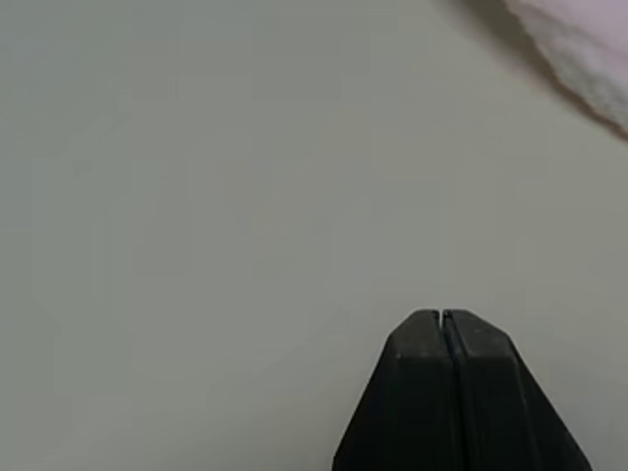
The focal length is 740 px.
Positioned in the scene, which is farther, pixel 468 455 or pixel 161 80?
pixel 161 80

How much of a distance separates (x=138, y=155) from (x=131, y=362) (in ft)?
0.194

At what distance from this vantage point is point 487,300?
131 millimetres

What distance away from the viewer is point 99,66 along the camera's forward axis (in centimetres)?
20.8

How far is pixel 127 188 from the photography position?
0.558 feet

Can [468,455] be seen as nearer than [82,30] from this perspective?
Yes

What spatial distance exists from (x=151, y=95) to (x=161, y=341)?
79 mm

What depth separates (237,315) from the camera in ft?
0.453

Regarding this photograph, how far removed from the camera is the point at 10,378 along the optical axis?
0.141m

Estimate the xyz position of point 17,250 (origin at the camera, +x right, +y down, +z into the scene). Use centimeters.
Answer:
(-6.4, 0.3, 16.5)

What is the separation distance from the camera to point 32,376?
14.0 cm

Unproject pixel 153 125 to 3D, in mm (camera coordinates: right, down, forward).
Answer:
(-39, -27, 184)

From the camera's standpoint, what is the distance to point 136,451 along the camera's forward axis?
12.5cm

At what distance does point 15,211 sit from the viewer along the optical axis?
6.86 inches

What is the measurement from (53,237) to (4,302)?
0.70 inches

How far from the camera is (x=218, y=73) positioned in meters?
0.193

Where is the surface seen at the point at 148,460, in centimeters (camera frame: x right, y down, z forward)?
(-2.7, 3.8, 12.4)

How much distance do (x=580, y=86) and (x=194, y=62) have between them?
99 millimetres
